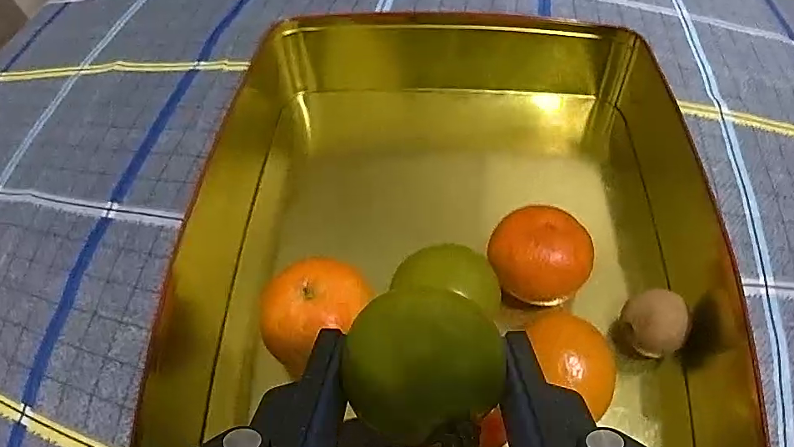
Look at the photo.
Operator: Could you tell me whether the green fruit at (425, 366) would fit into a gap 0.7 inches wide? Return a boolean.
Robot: False
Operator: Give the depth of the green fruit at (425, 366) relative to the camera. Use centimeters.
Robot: 9.7 centimeters
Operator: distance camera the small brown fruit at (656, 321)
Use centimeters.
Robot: 16.0 centimeters
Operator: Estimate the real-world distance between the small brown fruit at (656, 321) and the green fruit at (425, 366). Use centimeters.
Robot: 10.2 centimeters
